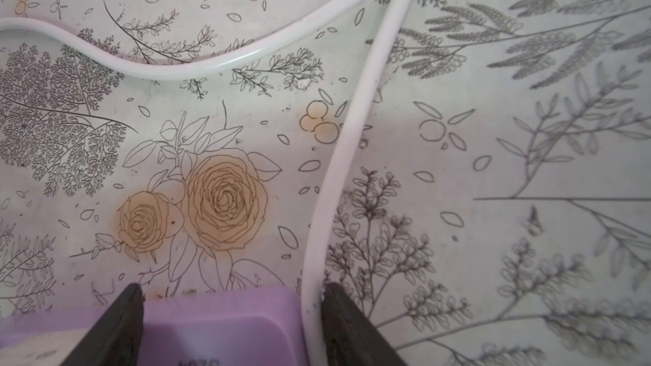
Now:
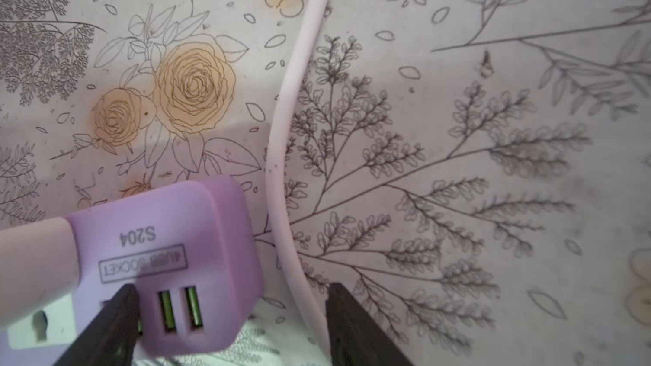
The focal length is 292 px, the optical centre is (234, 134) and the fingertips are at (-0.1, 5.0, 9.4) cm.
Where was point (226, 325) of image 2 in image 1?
out of view
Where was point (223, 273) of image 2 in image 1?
out of view
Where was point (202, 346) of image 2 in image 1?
out of view
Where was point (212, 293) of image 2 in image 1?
out of view
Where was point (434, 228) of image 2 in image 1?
out of view
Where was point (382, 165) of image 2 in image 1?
[425, 317]
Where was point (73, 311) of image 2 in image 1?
out of view
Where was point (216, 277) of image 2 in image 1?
out of view
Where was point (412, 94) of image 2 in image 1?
[455, 243]
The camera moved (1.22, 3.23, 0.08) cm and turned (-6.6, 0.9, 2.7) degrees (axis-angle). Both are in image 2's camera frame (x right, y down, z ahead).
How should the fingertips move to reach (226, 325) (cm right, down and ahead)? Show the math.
Match in image 1: out of view, so can't triangulate
Depth by eye ≈ 8.2 cm
Right of the camera ≈ -0.2 cm
Down from the camera ≈ 5.1 cm
Offset = (right, down, depth) − fingertips = (-0.2, 5.1, 8.2) − (-0.1, 5.0, 9.4) = (-0.1, 0.1, -1.2) cm
Would closing now pinch that exact spot? yes
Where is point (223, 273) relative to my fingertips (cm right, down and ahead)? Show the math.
Match in image 1: out of view, so can't triangulate
Depth by eye ≈ 8.3 cm
Right of the camera ≈ -0.3 cm
Down from the camera ≈ 3.7 cm
Offset = (right, down, depth) − fingertips = (-0.3, 3.7, 8.3) − (-0.1, 5.0, 9.4) = (-0.2, -1.3, -1.1) cm
Would closing now pinch that exact spot? maybe
